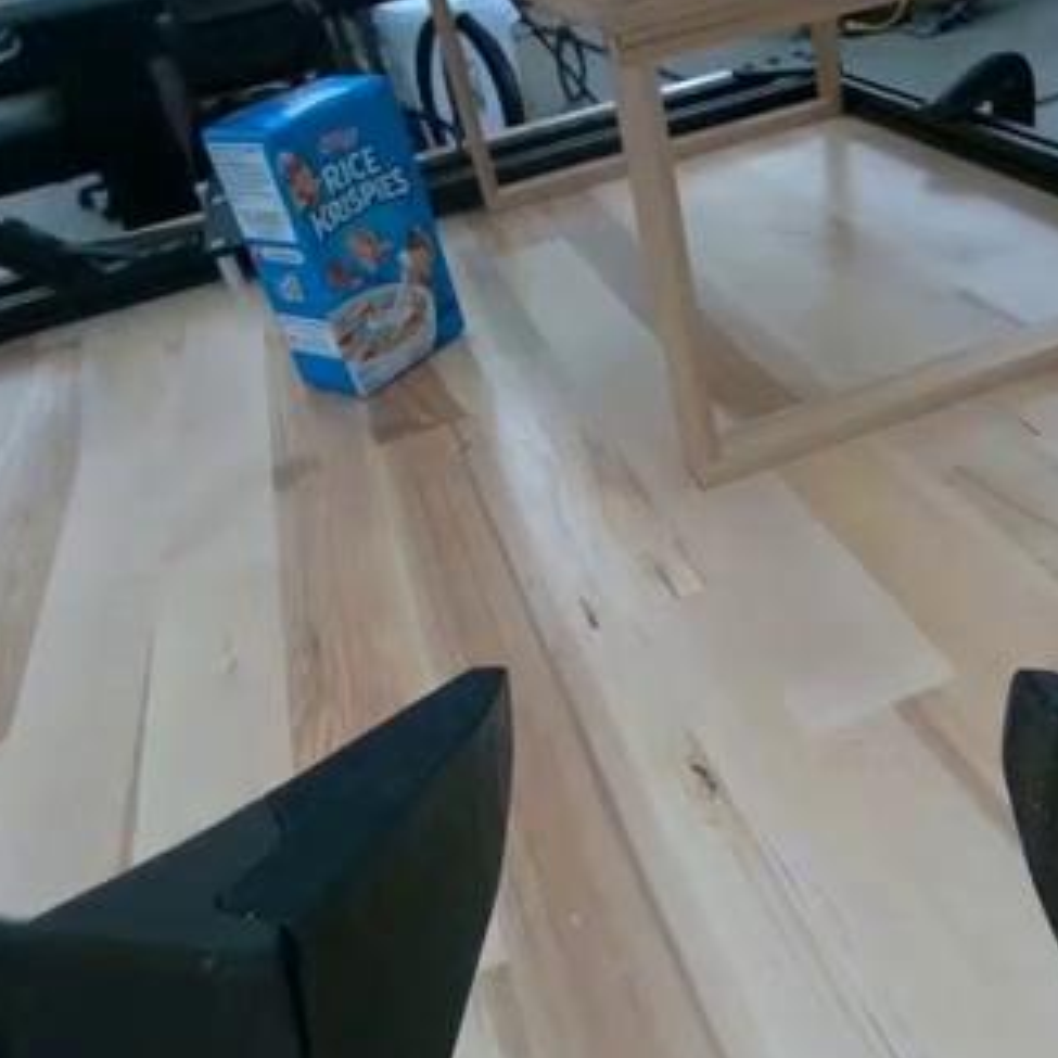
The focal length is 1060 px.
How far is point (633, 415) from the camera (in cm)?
43.1
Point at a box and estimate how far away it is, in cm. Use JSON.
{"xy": [310, 154], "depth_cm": 43.5}
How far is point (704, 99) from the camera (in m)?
0.76
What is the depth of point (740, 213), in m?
0.60
